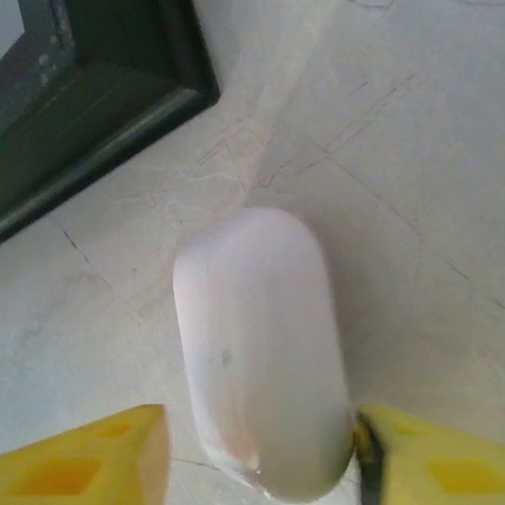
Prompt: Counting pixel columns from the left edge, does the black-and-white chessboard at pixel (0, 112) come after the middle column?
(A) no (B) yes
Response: A

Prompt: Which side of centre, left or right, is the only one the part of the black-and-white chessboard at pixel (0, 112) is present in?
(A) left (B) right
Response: A

